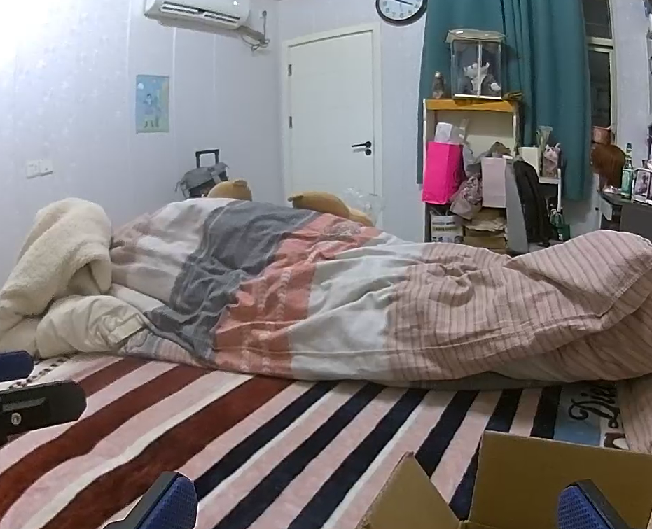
Please identify which of pixel (277,61) and pixel (274,360) is nearest the camera.

Pixel (274,360).

What depth does the camera see pixel (525,102) at (metres)?

2.48 m.

For this image, determine the depth of pixel (176,218). Answer in metres.

0.94 m.

depth of pixel (366,91)
Answer in metres.

3.17 m.

what depth is pixel (402,66) at
Answer in metres.

2.98 m.

is the camera less than 1 m away from pixel (462,241)

No.

